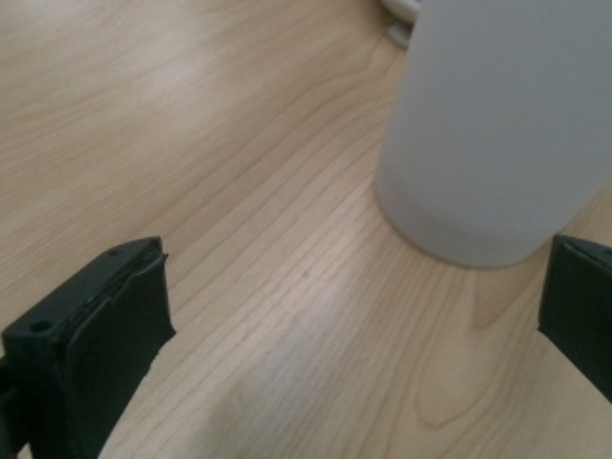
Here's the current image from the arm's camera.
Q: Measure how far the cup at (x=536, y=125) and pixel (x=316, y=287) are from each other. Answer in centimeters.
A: 9.4 centimeters
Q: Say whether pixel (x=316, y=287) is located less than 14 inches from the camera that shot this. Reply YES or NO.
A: YES
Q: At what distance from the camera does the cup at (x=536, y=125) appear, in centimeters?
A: 11.4 centimeters
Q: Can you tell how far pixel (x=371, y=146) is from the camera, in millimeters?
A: 210 millimeters
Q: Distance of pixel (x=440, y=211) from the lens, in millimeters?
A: 154 millimeters
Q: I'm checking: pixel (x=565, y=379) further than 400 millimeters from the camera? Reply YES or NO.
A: NO
